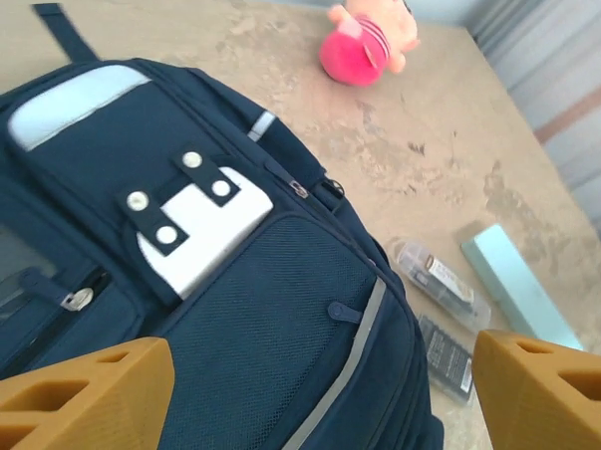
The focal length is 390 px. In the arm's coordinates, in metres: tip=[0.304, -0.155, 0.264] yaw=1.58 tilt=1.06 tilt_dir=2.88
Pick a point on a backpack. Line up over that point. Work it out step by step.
Backpack: pixel (248, 301)
Spot straight below the gripper: (190, 411)
Gap right in the picture: about 0.031 m
Gap up in the picture: about 0.076 m
Picture right, in the arm's axes = (cos(yaw), sin(yaw)) = (cos(1.58), sin(1.58)) = (-0.009, 1.000)
Picture up, in the arm's axes = (-sin(yaw), cos(yaw)) = (-1.000, -0.009)
Move = gap right * picture right + gap up * picture up = 0.031 * (-0.009, 1.000) + 0.076 * (-1.000, -0.009) = (-0.076, 0.030) m
Target = tip + move = (0.304, -0.155) + (-0.076, 0.030) = (0.228, -0.125) m
Distance to move = sqrt((-0.076)^2 + 0.030^2) = 0.082 m
Lined up before moving (within 0.02 m)? 0.082 >= 0.02, so no
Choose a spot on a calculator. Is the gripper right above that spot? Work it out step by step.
Calculator: pixel (446, 355)
Spot straight below the gripper: (190, 411)
Gap right in the picture: about 0.260 m
Gap up in the picture: about 0.063 m
Picture right, in the arm's axes = (cos(yaw), sin(yaw)) = (cos(1.58), sin(1.58)) = (-0.009, 1.000)
Picture up, in the arm's axes = (-sin(yaw), cos(yaw)) = (-1.000, -0.009)
Move = gap right * picture right + gap up * picture up = 0.260 * (-0.009, 1.000) + 0.063 * (-1.000, -0.009) = (-0.065, 0.259) m
Target = tip + move = (0.304, -0.155) + (-0.065, 0.259) = (0.239, 0.104) m
Distance to move = sqrt((-0.065)^2 + 0.259^2) = 0.267 m
Lined up (within 0.02 m)? 0.267 >= 0.02, so no
